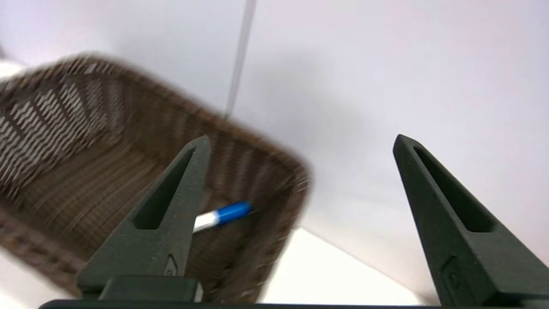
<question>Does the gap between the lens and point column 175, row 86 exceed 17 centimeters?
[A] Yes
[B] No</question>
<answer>A</answer>
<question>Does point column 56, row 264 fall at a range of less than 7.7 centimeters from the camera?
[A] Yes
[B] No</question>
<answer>B</answer>
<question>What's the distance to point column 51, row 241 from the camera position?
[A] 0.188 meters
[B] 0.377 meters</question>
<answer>A</answer>
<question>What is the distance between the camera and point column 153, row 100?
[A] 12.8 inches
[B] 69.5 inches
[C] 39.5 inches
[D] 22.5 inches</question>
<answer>A</answer>
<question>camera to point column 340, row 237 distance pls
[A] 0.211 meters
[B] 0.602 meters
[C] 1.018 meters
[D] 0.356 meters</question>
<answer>D</answer>
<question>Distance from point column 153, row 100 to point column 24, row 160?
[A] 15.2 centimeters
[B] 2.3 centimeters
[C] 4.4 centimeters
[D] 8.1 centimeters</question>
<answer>A</answer>
